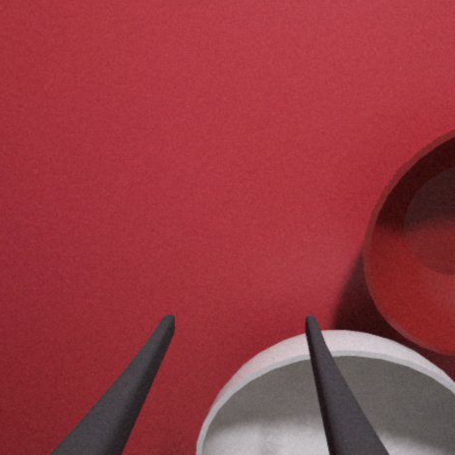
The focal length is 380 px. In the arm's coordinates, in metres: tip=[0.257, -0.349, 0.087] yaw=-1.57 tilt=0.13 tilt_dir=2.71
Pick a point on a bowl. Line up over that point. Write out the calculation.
Bowl: at (376, 384)
Going straight down, the gripper lands at: (256, 242)
Gap right in the image ≈ 0.076 m
Gap up in the image ≈ -0.092 m
Image right, in the arm's axes = (cos(yaw), sin(yaw)) = (cos(-1.57), sin(-1.57)) = (0.001, -1.000)
Image up, in the arm's axes = (-sin(yaw), cos(yaw)) = (1.000, 0.001)
Move = gap right · image right + gap up · image up = 0.076 · (0.001, -1.000) + (-0.092) · (1.000, 0.001) = (-0.092, -0.076) m
Goal = tip + move = (0.257, -0.349) + (-0.092, -0.076) = (0.165, -0.425) m
Distance to move = √((-0.092)² + (-0.076)²) = 0.119 m
Already lined up (within 0.02 m)? 0.119 ≥ 0.02, so no
